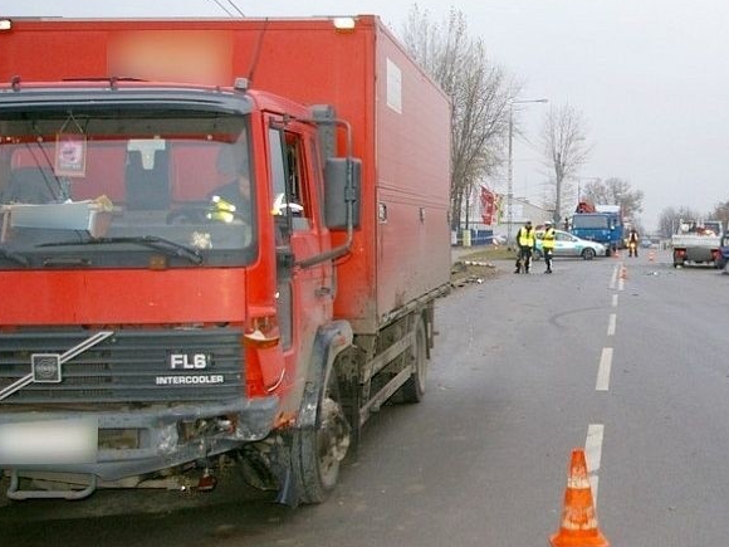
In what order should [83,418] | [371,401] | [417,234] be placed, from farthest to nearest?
[417,234] → [371,401] → [83,418]

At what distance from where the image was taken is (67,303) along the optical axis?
15.5ft

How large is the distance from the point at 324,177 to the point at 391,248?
67.7 inches

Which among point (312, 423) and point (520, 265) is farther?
point (520, 265)

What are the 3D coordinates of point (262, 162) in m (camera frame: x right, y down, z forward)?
(-0.53, -0.57, 5.02)

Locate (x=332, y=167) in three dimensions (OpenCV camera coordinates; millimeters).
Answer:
(-192, -633, 5822)

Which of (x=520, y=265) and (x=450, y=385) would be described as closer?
(x=450, y=385)

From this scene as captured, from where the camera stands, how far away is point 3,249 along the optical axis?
15.5 feet

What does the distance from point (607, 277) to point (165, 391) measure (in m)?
30.5

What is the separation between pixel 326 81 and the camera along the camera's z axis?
6.66m

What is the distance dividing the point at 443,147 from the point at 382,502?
5317mm

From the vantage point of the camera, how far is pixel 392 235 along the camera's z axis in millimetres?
7581

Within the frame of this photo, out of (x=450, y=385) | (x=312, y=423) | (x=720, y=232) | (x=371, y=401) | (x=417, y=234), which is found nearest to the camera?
(x=312, y=423)

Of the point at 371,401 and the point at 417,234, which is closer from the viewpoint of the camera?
the point at 371,401

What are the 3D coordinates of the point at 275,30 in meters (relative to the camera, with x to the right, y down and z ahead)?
(-0.61, -1.67, 6.70)

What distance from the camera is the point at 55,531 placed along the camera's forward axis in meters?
5.97

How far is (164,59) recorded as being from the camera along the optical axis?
652cm

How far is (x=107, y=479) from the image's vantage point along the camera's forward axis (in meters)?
4.80

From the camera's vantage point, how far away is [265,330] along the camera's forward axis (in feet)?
16.2

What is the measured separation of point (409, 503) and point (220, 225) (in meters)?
2.49

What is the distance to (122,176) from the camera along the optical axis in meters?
4.93

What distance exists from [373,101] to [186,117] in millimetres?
2016

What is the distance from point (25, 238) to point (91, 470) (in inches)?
46.5
